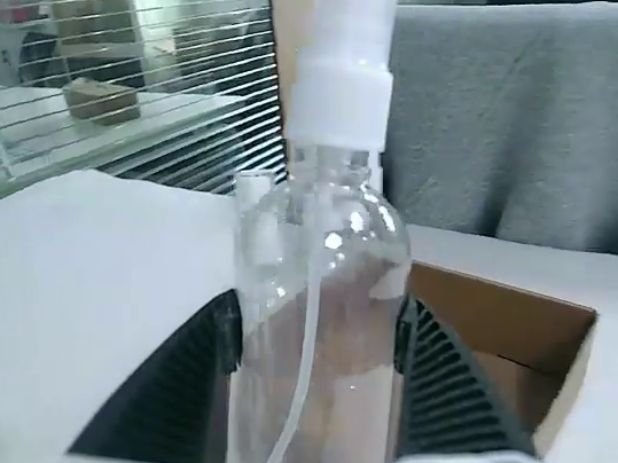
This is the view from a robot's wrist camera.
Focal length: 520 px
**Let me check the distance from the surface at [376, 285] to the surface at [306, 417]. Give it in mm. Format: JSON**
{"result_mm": 39}

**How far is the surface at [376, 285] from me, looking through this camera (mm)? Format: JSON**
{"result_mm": 122}

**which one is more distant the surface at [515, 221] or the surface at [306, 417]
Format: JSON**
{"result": "surface at [515, 221]"}

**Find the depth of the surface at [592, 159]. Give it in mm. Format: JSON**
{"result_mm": 418}

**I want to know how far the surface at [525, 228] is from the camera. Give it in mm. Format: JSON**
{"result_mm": 474}

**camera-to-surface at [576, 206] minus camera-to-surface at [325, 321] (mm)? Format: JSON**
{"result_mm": 322}

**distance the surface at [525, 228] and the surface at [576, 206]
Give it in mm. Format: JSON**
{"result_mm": 47}

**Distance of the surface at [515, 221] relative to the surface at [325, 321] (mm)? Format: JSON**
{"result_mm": 403}

